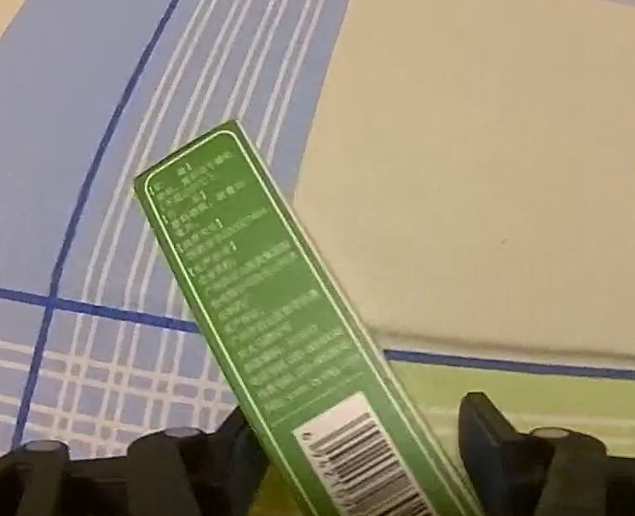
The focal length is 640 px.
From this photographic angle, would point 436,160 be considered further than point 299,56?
No

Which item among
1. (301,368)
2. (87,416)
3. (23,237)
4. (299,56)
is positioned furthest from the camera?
(299,56)

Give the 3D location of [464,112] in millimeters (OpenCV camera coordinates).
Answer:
(54, -54, 226)

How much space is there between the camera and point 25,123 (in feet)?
0.742

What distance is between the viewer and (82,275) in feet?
0.657

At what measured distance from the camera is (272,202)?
0.474 feet

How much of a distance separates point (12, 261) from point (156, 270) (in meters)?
0.054

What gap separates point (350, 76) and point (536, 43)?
8.0cm

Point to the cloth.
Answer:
(514, 120)

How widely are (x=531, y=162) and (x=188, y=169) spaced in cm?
12.7

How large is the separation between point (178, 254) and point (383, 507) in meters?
0.072

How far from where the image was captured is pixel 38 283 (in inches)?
7.85

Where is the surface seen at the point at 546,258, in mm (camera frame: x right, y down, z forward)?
(75, 0, 201)

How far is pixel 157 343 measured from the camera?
0.191 meters

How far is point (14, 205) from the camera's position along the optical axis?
211 mm

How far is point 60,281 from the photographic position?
200mm

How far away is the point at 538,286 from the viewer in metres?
0.196

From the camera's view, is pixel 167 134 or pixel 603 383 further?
pixel 167 134
